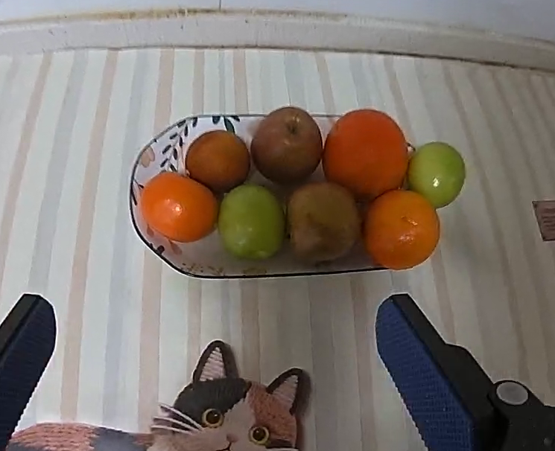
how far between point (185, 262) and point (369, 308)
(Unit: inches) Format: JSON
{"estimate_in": 6.5}

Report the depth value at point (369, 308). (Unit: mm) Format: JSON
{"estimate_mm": 400}

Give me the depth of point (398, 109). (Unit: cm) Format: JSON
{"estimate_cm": 49.8}

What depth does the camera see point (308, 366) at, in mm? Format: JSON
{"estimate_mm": 372}

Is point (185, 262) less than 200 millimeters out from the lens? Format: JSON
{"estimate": false}

